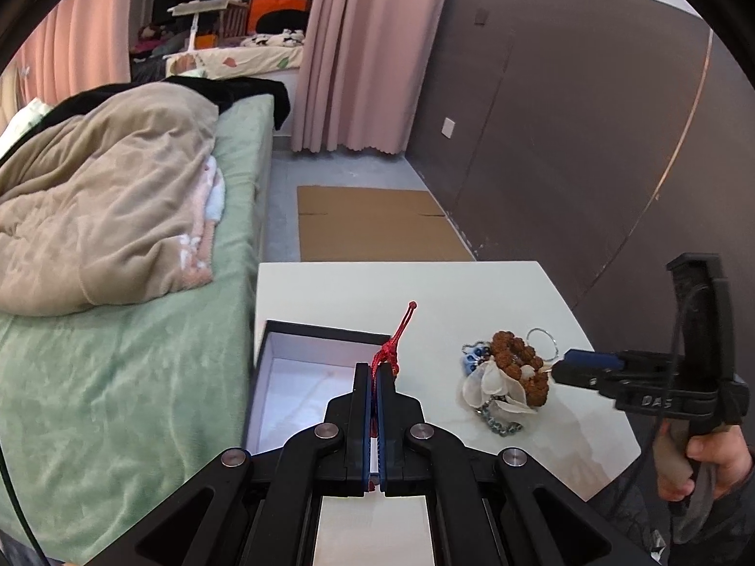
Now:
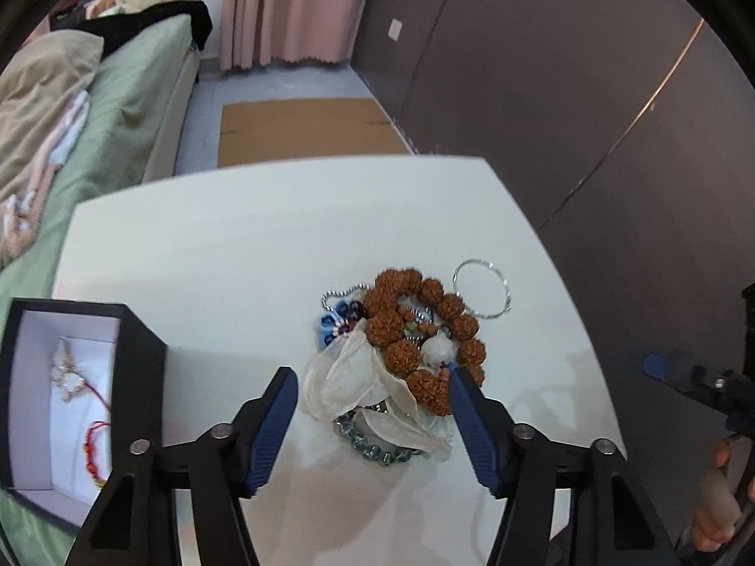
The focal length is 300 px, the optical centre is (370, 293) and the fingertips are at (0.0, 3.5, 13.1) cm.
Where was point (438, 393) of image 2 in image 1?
[531, 391]
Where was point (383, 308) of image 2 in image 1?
[502, 349]
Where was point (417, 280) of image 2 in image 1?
[512, 337]
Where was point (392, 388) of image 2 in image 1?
[510, 387]
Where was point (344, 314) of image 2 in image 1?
[480, 354]
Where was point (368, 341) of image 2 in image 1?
[496, 365]
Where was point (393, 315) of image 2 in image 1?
[507, 352]
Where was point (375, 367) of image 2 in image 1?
[502, 377]
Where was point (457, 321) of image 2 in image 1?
[532, 360]
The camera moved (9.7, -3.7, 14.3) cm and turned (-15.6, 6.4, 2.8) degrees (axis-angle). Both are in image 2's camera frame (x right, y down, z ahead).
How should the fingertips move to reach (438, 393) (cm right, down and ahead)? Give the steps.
In image 1: (531, 391)
Lens distortion: too large to triangulate
Estimated depth ≈ 14.7 cm
Right of the camera ≈ 3.5 cm
Down from the camera ≈ 5.2 cm
From the fingertips = (right, down, depth) - fingertips = (3.5, 5.2, 14.7) - (0.0, 3.5, 13.1) = (3.5, 1.7, 1.6) cm
Between the fingers? no
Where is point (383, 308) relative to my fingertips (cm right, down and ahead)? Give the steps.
In image 1: (502, 349)
Lens distortion: too large to triangulate
Estimated depth ≈ 16.1 cm
Right of the camera = (x - centre x) * depth / focal length = (383 - 370) * 16.1 / 300 = 0.7 cm
Down from the camera = (y - centre y) * depth / focal length = (308 - 293) * 16.1 / 300 = 0.8 cm
From the fingertips = (right, down, depth) - fingertips = (0.7, 0.8, 16.1) - (0.0, 3.5, 13.1) = (0.7, -2.7, 3.0) cm
Between the fingers? no
